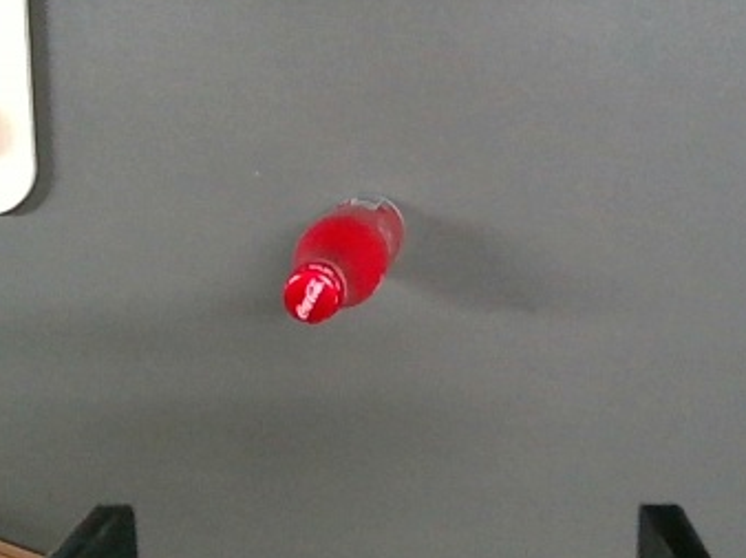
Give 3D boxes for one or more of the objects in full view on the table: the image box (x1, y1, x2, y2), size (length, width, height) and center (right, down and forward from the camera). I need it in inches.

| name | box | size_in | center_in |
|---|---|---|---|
| red bottle | [283, 196, 404, 324] | [1.8, 1.6, 7.2] | [-0.3, -0.8, 19.4] |

